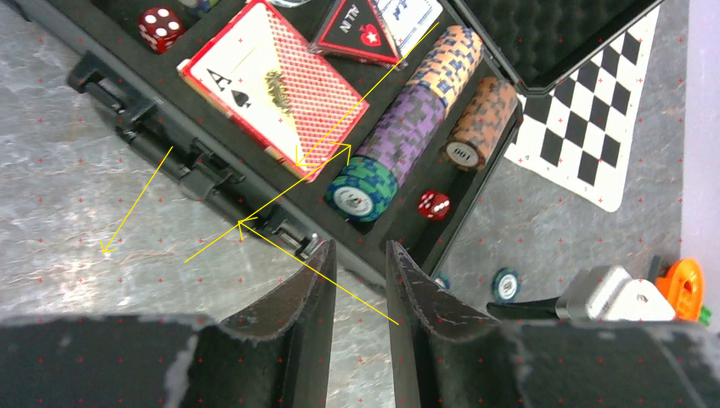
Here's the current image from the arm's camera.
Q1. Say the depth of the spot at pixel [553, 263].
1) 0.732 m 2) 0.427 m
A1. 2)

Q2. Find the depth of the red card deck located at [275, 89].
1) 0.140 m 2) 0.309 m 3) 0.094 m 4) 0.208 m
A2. 4)

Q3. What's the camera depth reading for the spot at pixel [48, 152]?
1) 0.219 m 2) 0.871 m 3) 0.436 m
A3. 1)

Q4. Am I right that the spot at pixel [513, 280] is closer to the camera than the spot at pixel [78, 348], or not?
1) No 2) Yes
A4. 1)

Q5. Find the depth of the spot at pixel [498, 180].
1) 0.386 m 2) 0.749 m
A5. 1)

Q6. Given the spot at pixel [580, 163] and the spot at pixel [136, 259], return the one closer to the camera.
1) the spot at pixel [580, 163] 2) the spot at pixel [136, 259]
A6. 2)

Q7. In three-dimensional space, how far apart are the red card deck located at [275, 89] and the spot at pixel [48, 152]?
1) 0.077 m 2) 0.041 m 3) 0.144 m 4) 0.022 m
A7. 3)

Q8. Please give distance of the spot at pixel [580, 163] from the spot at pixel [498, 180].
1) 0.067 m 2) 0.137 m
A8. 2)

